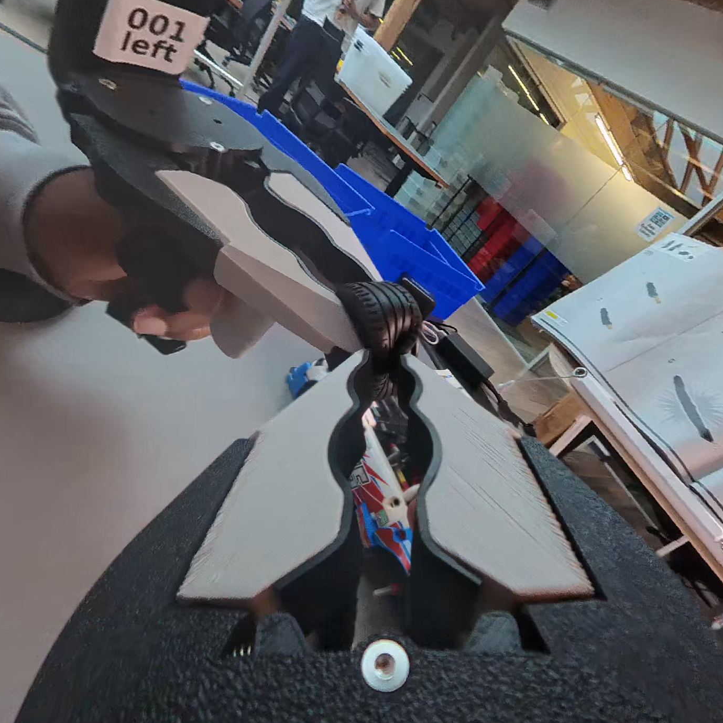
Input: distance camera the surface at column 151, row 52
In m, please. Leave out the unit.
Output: 0.19
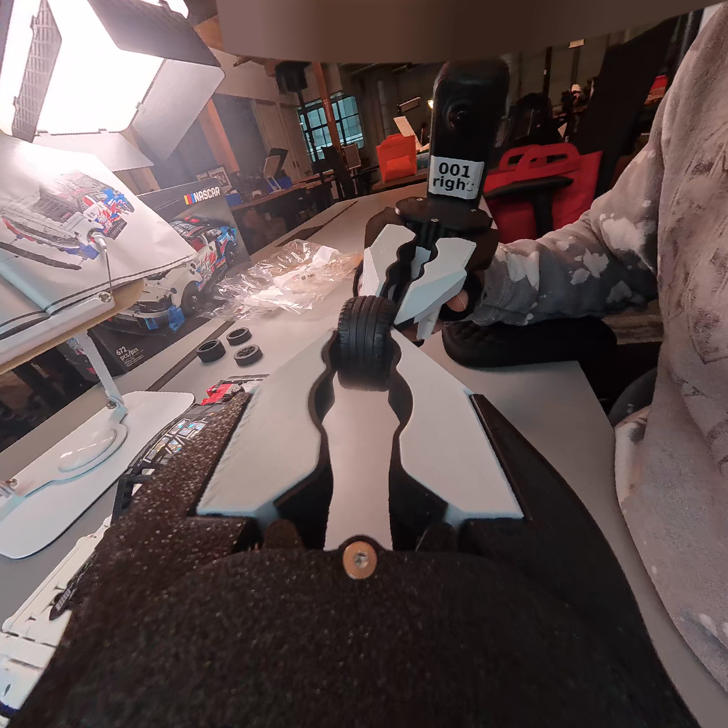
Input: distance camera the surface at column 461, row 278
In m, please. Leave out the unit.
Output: 0.18
